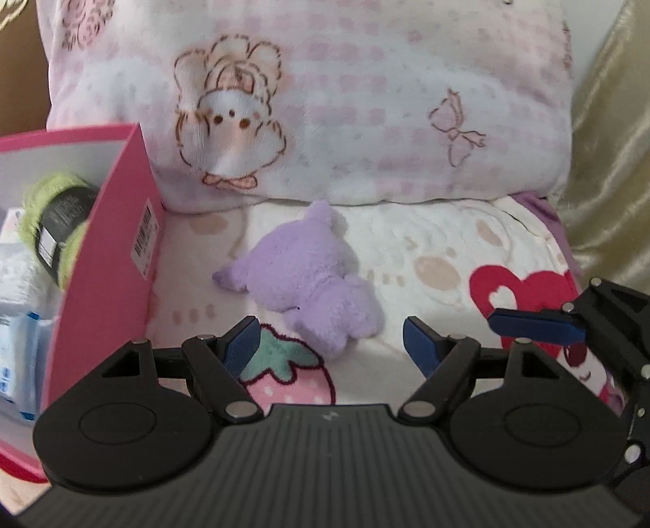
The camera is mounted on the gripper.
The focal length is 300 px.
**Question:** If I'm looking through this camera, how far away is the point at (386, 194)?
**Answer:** 28.6 cm

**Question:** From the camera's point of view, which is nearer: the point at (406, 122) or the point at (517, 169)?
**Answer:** The point at (406, 122)

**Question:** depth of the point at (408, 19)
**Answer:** 20.7 cm

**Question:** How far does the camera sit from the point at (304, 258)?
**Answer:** 20.5 cm

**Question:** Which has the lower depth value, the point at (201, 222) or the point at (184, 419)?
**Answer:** The point at (184, 419)

